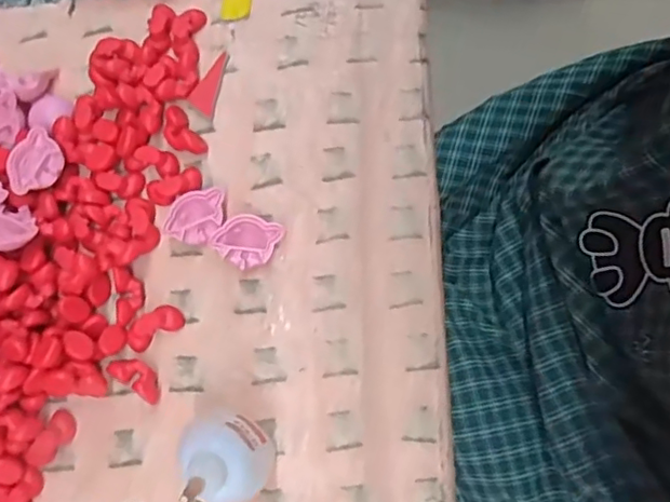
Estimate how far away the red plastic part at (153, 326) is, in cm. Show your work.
Endpoints: (127, 343), (179, 311)
Physical size ≈ 3.3 cm
Size in pixels = √((179 − 127)² + (343 − 311)²) = 61 px
Focal length ≈ 610 px
Depth = focal length × physical size / size in pixels = 610 × 3.3 / 61 = 33.0 cm
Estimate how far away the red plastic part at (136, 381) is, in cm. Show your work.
Endpoints: (108, 364), (159, 398)
Physical size ≈ 3.2 cm
Size in pixels = √((159 − 108)² + (398 − 364)²) = 61 px
Depth = focal length × physical size / size in pixels = 610 × 3.2 / 61 = 32.0 cm
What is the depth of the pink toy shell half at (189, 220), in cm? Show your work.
Endpoints: (165, 217), (225, 217)
Physical size ≈ 3.3 cm
Size in pixels = 225 − 165 = 60 px
Depth = focal length × physical size / size in pixels = 610 × 3.3 / 60 = 33.5 cm
